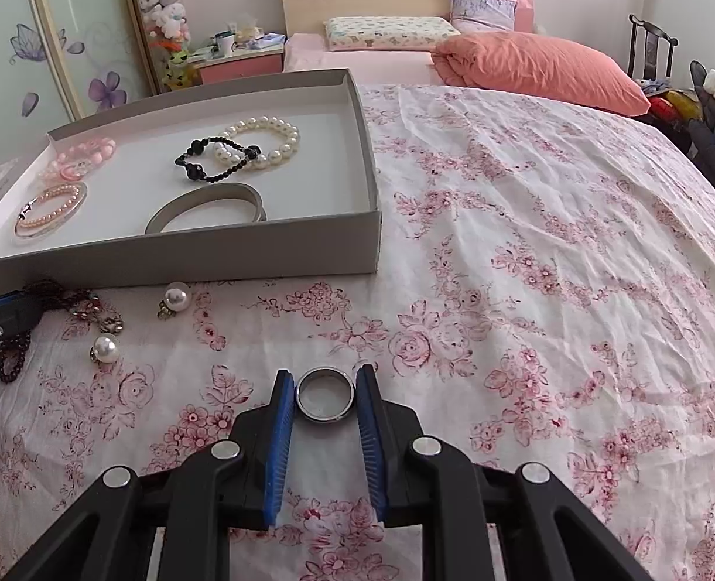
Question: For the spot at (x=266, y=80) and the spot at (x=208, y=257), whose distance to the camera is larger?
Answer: the spot at (x=266, y=80)

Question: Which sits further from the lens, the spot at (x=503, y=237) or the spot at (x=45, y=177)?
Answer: the spot at (x=45, y=177)

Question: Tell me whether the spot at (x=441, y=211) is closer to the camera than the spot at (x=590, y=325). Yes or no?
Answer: no

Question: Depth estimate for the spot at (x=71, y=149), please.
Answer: approximately 25.8 cm

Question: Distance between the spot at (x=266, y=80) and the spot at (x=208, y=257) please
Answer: approximately 20.8 cm

